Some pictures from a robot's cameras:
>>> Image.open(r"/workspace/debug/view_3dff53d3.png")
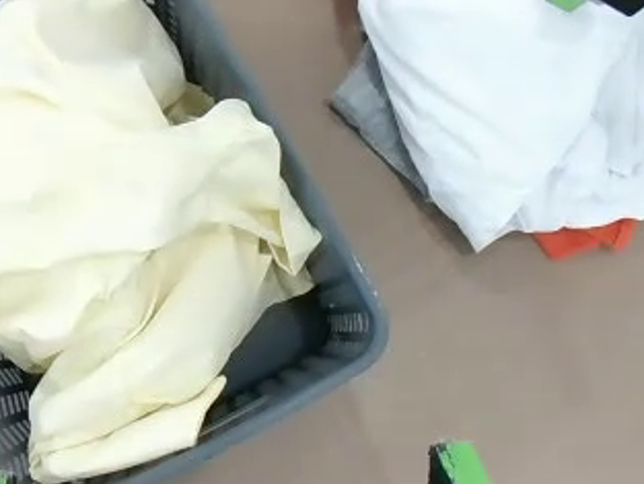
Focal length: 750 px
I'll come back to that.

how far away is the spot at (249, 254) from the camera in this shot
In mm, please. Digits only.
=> 390
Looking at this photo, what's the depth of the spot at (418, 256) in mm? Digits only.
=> 517
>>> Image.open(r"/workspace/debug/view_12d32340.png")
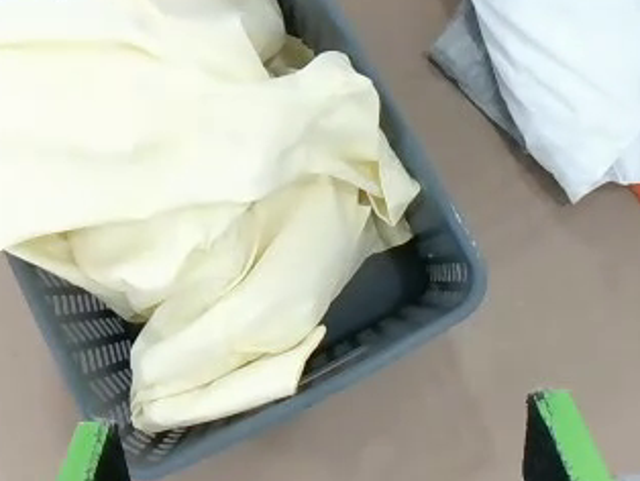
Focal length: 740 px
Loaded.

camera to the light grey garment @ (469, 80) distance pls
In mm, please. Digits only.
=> 495
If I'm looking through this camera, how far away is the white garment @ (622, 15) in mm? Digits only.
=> 416
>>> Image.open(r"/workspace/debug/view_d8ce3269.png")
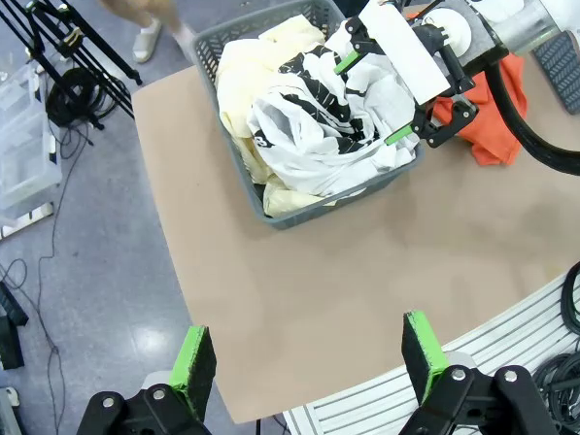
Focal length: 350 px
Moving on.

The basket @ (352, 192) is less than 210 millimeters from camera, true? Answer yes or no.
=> No
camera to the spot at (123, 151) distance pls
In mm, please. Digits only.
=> 1499
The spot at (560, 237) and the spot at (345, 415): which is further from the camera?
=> spot at (345, 415)
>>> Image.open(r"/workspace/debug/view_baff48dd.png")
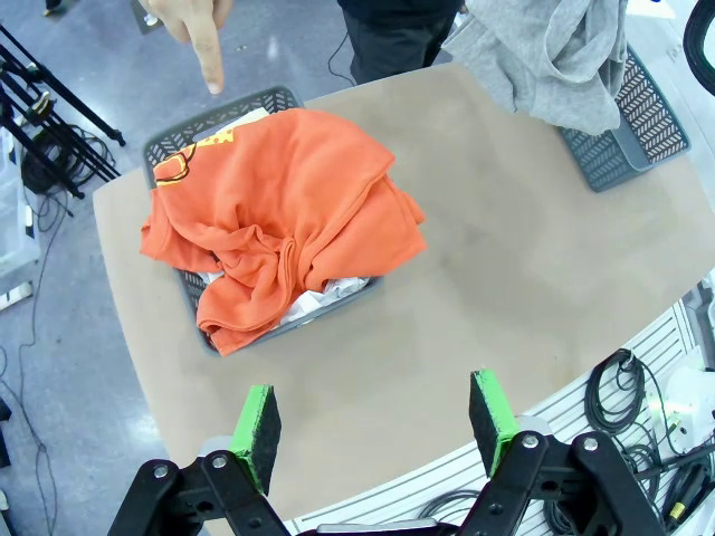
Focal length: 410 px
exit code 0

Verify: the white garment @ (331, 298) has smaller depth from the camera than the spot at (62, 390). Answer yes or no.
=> Yes
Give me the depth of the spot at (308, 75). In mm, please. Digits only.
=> 1628
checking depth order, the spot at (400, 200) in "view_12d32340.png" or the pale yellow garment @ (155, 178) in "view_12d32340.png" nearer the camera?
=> pale yellow garment @ (155, 178) in "view_12d32340.png"
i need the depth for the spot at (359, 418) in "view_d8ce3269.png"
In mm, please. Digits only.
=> 597
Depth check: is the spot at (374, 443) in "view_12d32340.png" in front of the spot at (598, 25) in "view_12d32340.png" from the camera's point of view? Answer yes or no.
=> No
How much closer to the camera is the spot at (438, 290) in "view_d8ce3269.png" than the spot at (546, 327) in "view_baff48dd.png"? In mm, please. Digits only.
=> 84
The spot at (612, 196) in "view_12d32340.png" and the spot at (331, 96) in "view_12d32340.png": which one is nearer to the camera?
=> spot at (331, 96) in "view_12d32340.png"
